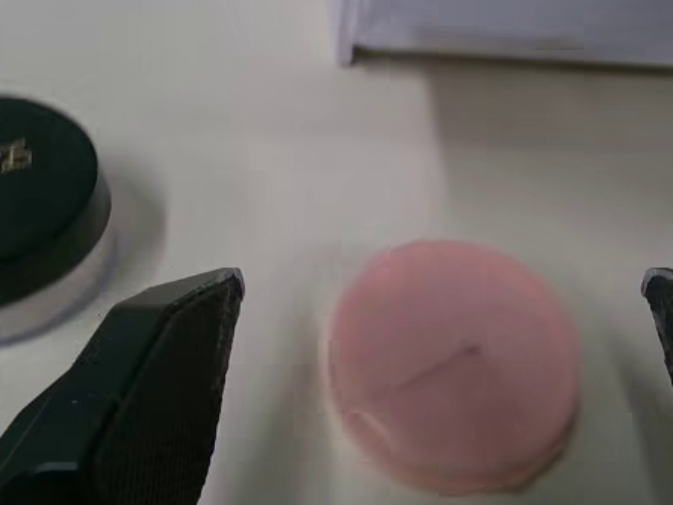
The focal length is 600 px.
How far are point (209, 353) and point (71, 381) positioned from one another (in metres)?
0.024

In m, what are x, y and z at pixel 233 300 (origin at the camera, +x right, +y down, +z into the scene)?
(-0.017, 0.008, 0.101)

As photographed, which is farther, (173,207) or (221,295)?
(173,207)

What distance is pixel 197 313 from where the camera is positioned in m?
0.082

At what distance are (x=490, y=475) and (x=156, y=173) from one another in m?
0.119

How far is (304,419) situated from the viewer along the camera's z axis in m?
0.132

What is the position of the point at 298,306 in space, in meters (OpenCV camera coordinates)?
(-0.009, 0.013, 0.149)

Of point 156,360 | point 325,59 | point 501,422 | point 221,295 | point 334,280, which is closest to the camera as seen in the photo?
point 156,360

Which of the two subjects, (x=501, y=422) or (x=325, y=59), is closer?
(x=501, y=422)

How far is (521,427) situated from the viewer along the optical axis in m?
0.122

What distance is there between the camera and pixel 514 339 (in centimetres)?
13.3

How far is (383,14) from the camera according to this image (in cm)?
19.2

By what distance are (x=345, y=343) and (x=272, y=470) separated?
30 mm

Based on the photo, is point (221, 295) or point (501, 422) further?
point (501, 422)

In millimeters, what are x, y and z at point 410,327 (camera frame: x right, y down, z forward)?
(17, 17, 137)

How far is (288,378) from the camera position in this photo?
0.451ft

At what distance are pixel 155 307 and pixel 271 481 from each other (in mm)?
62

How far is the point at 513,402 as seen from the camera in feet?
0.407

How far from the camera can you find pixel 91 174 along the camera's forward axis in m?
0.138

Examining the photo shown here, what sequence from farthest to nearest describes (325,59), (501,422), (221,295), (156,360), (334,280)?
(325,59) > (334,280) > (501,422) > (221,295) > (156,360)

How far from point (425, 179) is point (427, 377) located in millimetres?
74

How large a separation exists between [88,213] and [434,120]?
115 mm

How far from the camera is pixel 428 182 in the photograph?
0.182 metres
